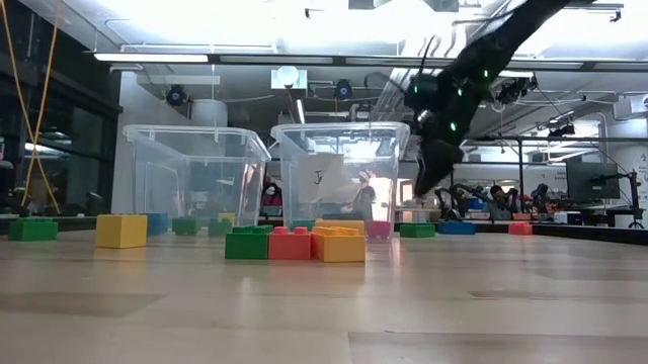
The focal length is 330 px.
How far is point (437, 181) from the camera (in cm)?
56.2
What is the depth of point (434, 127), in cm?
57.4
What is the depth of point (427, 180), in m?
0.57
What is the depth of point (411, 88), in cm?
62.9
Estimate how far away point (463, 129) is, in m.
0.57
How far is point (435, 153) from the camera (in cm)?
51.2
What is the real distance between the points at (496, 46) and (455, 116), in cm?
12.4
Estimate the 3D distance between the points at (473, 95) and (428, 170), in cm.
14.7
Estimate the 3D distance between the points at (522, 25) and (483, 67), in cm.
7.9
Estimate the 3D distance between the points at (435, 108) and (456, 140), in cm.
9.0
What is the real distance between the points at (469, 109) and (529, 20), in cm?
15.3
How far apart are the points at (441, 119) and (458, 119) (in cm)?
2.6
